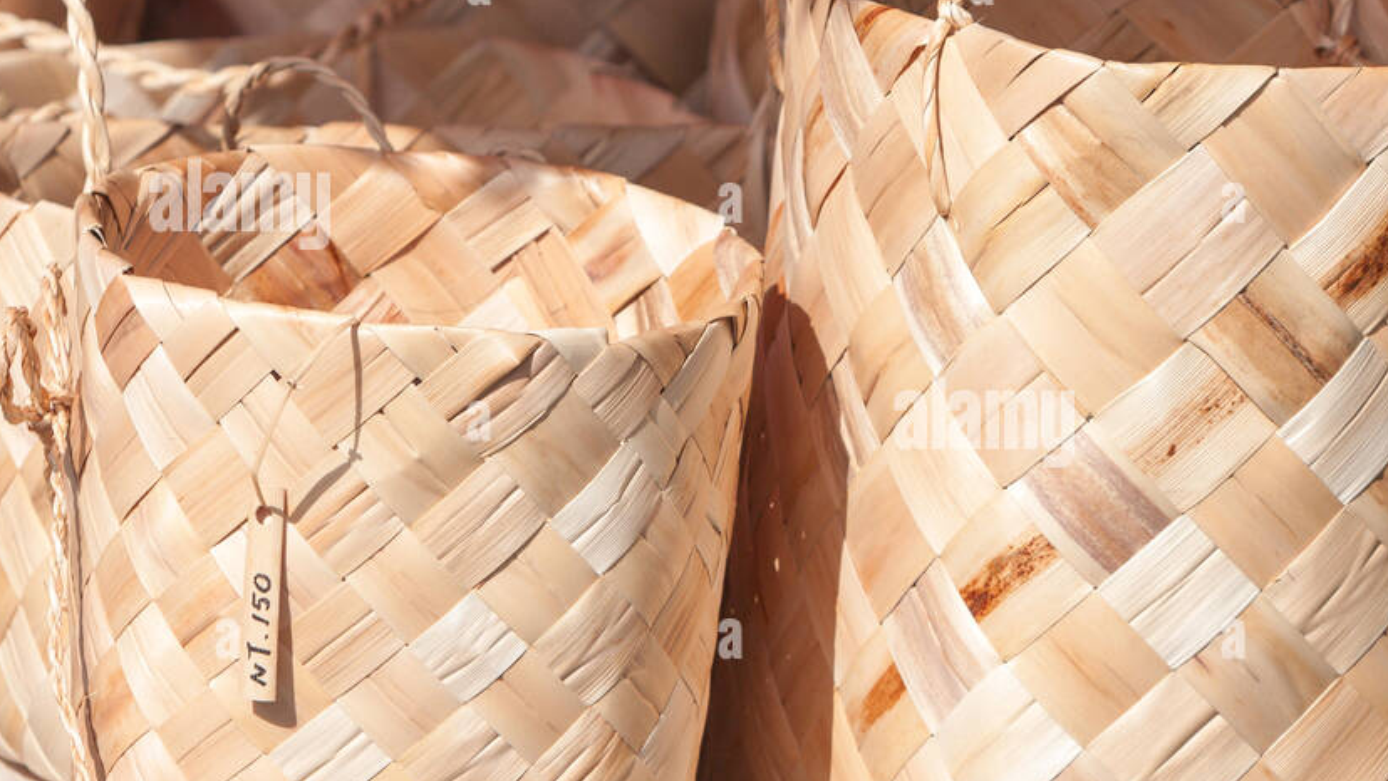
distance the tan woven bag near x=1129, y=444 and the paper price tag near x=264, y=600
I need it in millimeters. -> It's about 279 mm.
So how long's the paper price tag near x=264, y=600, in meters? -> About 0.063 m.
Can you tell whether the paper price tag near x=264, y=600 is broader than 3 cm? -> no
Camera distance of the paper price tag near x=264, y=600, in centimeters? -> It's roughly 120.7 cm from the lens.
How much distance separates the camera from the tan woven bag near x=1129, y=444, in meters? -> Around 1.214 m.
